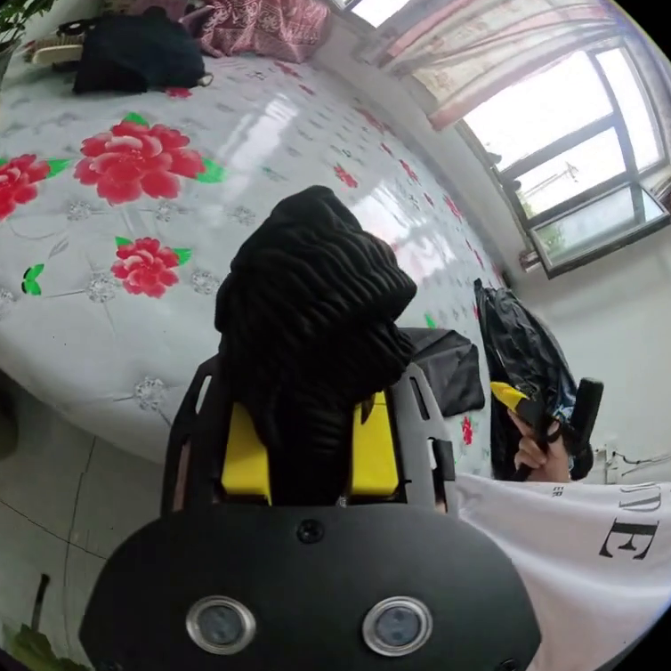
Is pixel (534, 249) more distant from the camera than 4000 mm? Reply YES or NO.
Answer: NO
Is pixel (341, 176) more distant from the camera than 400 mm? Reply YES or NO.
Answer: YES
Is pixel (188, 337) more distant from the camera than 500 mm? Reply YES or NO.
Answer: NO
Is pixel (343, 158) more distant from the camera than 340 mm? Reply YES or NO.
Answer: YES
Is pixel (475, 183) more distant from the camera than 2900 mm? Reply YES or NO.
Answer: NO
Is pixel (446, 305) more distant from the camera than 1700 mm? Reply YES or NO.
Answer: NO
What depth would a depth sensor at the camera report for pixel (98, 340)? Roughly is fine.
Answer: approximately 161 mm
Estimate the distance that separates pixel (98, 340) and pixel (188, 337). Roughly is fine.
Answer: approximately 90 mm
